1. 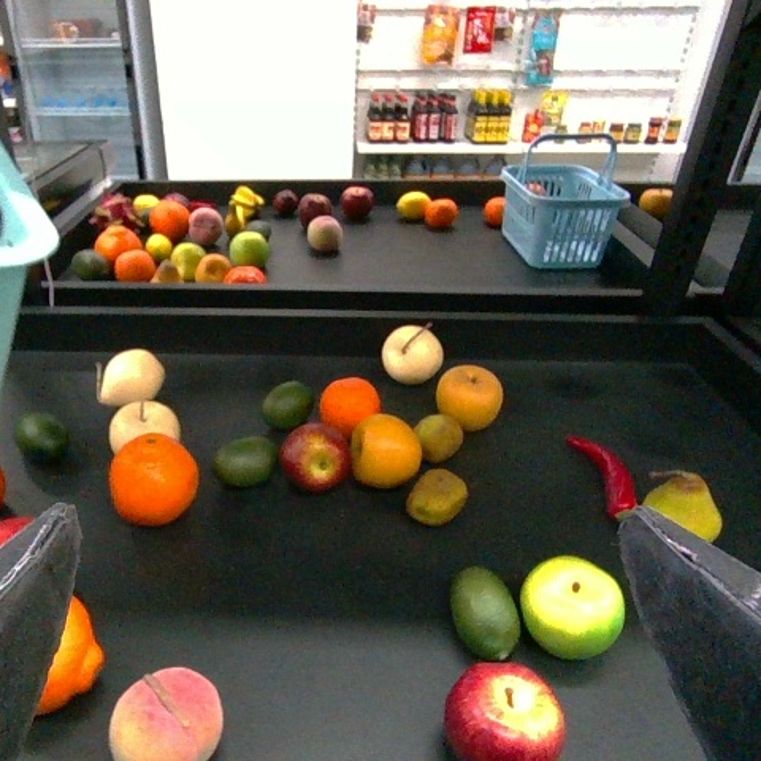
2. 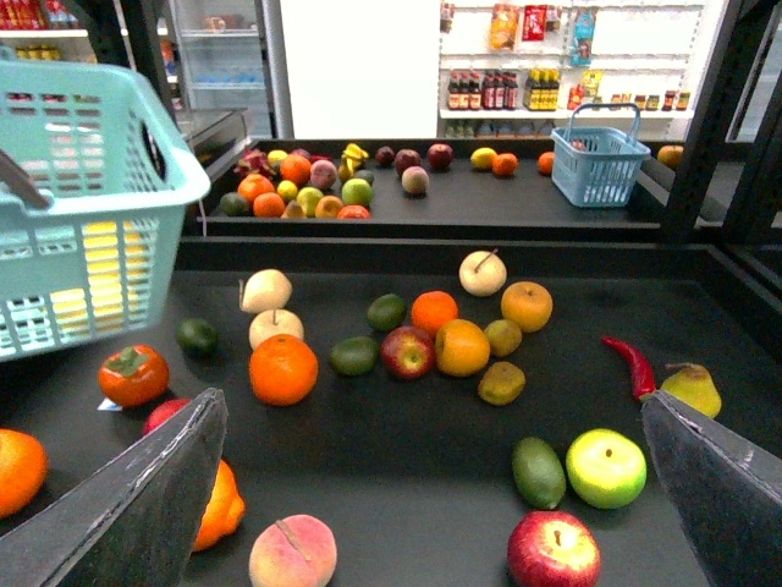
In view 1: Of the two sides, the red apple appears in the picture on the right.
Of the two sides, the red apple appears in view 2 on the right.
